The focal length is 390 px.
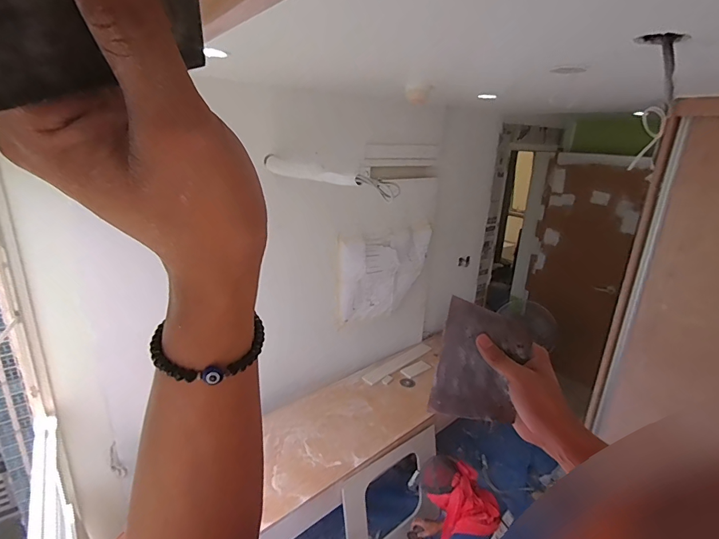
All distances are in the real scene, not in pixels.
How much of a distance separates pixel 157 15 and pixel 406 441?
2.229 meters

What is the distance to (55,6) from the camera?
0.377ft

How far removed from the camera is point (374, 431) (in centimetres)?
208.3

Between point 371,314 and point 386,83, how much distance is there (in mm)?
1338

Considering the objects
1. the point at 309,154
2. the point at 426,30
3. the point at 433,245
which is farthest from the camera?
the point at 433,245

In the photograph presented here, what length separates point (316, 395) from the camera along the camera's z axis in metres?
2.295

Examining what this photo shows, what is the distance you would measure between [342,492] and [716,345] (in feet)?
5.638

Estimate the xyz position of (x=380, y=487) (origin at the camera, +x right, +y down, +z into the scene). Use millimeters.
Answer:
(122, 1279, 2296)

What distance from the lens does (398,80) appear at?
79.02 inches

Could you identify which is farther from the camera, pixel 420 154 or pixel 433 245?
pixel 433 245

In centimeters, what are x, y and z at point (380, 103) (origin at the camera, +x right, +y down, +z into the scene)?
(11.5, -88.7, 209.2)

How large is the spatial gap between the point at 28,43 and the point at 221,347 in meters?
0.133

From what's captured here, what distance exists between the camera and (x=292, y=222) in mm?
2273

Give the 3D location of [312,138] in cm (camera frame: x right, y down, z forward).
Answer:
(-24.2, -67.8, 203.1)

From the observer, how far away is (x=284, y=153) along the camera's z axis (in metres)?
2.012

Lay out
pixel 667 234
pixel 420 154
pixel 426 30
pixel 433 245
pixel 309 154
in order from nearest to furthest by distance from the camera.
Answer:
pixel 667 234 < pixel 426 30 < pixel 309 154 < pixel 420 154 < pixel 433 245

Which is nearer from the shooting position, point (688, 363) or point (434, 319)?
point (688, 363)

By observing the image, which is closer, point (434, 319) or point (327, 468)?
point (327, 468)

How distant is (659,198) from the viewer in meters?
1.596

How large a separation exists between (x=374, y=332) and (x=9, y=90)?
2.456m

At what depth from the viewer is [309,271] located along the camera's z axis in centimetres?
235.8

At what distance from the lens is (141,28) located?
11.6 centimetres

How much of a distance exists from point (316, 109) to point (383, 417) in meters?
1.692
